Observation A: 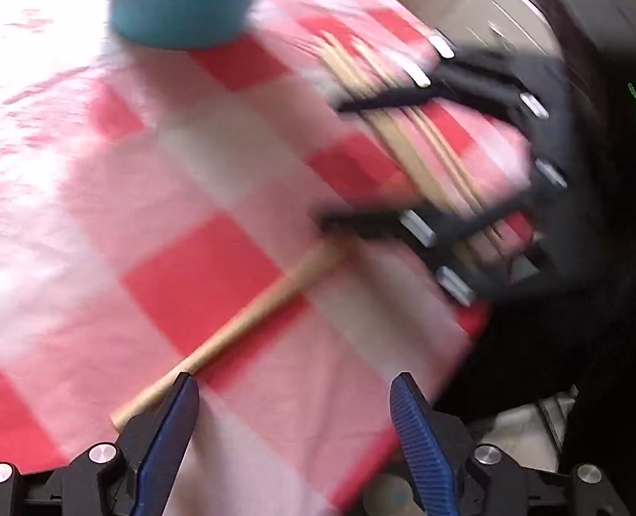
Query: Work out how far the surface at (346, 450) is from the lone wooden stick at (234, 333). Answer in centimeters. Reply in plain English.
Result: Straight line: 6.7 cm.
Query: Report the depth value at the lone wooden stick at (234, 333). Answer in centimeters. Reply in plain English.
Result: About 14.1 cm.
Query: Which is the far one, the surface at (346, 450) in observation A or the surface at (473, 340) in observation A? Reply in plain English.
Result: The surface at (473, 340) in observation A is the more distant one.
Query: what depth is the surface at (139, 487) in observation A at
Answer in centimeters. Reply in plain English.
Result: About 6.2 cm.
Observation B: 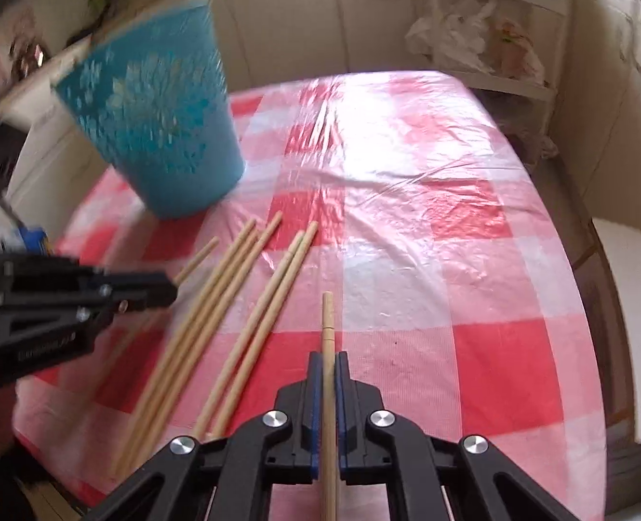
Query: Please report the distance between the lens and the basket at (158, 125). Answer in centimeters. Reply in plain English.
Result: The basket at (158, 125) sits about 16.1 cm away.
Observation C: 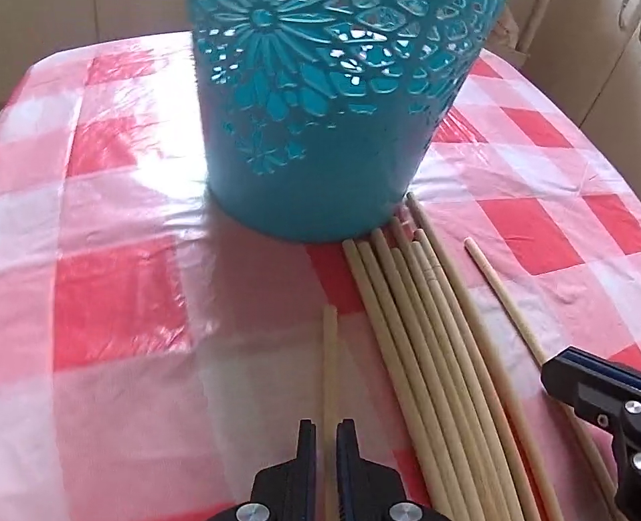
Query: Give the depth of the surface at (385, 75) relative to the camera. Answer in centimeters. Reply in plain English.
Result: Its depth is about 11.7 cm.
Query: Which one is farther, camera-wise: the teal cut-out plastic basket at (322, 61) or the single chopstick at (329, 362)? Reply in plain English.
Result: The single chopstick is the more distant one.
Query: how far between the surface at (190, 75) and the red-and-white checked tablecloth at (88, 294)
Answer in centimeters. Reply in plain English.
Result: I get 19.3 cm.
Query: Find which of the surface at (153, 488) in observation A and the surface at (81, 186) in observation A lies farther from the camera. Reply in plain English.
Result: My answer is the surface at (81, 186) in observation A.
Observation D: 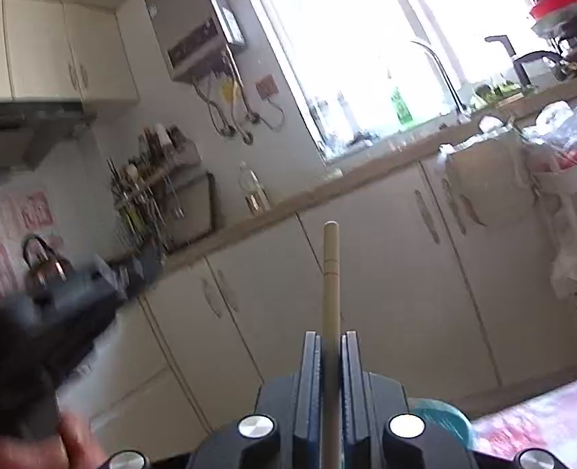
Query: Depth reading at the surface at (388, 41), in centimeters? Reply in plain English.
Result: 154.2 cm from the camera.
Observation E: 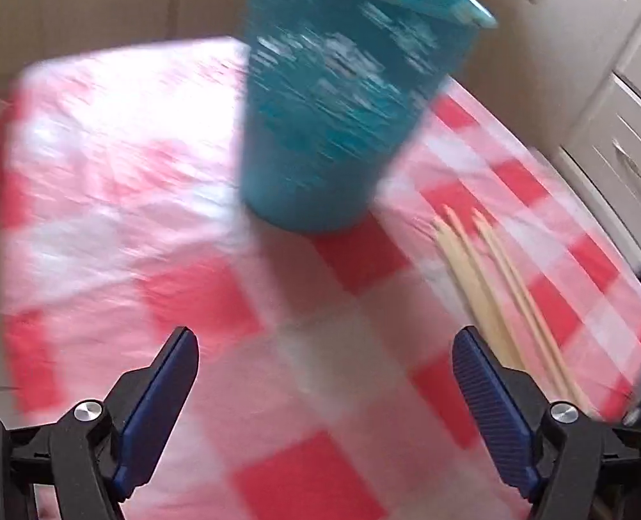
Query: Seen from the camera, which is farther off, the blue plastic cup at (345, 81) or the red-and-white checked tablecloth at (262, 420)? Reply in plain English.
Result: The red-and-white checked tablecloth is more distant.
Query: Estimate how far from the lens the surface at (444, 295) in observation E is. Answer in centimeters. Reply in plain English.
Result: The surface at (444, 295) in observation E sits about 25.9 cm away.
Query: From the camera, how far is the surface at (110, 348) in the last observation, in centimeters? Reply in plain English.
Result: It's roughly 17.8 cm from the lens.
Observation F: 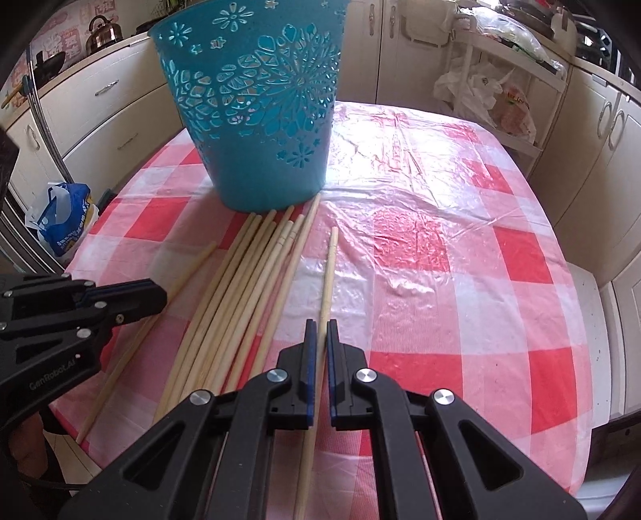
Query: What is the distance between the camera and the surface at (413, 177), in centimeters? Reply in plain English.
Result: The surface at (413, 177) sits about 21.2 cm away.
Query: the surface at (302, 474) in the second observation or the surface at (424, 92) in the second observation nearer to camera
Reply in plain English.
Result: That's the surface at (302, 474) in the second observation.
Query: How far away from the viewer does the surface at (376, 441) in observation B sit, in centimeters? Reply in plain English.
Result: That's 6.6 cm.
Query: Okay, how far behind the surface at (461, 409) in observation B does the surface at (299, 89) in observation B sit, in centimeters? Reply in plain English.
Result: That's about 24.4 cm.
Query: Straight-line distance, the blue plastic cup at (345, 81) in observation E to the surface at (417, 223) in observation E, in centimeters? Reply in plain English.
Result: It comes to 15.7 cm.
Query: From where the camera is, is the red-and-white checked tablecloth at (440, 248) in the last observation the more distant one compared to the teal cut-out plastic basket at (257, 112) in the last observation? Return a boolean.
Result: True
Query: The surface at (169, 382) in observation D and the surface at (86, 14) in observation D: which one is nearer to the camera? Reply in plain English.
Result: The surface at (169, 382) in observation D sits closer.
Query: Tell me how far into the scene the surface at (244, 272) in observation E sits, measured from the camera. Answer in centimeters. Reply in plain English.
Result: Somewhere near 23.0 cm.
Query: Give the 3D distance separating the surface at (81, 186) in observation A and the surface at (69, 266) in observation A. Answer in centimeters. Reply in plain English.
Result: approx 3.9 cm
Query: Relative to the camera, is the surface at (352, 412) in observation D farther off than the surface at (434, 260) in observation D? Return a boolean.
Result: False
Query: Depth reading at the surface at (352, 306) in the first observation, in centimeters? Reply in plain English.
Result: It's roughly 17.1 cm from the lens.
